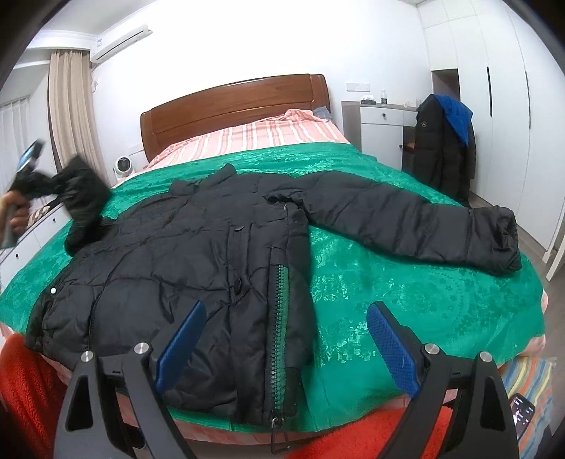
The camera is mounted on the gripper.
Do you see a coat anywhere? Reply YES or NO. YES.
